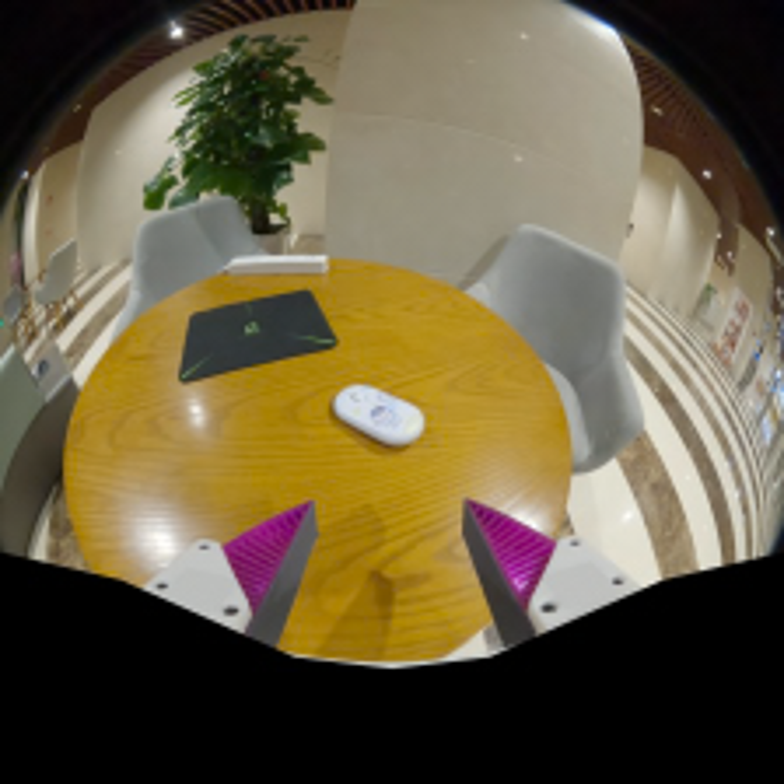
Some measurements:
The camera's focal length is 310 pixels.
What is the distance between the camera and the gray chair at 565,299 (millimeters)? 961
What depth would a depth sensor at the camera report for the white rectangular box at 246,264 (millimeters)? 598
